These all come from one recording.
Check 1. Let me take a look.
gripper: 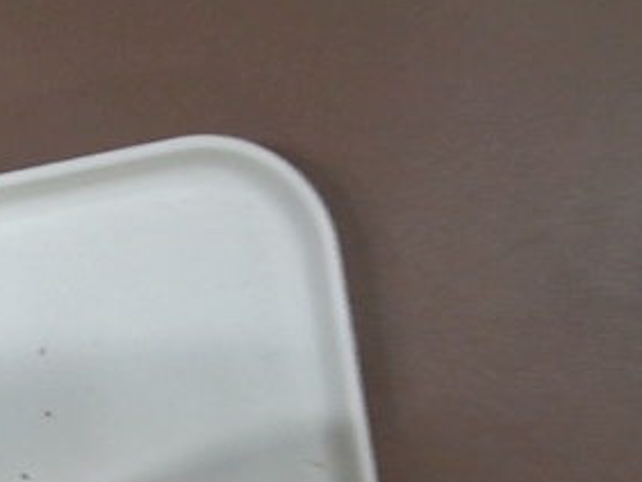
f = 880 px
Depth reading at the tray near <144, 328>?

I'd estimate 8.8 inches.

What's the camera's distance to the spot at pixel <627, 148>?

9.1 inches.

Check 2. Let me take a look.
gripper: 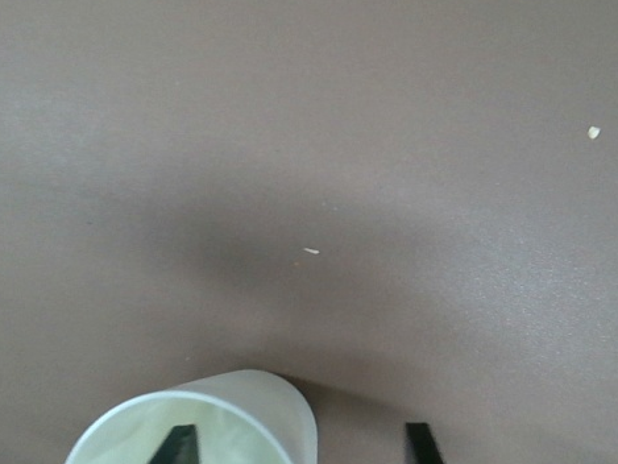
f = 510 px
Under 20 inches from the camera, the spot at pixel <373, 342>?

yes

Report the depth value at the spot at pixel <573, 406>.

It's roughly 7.9 inches from the lens.

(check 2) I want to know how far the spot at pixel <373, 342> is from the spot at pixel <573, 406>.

They're about 3.4 inches apart.

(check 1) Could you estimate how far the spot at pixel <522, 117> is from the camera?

About 9.1 inches from the camera.

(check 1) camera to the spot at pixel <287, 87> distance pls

The camera is 9.1 inches from the spot at pixel <287, 87>.

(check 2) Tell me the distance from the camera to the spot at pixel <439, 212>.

Roughly 8.4 inches.

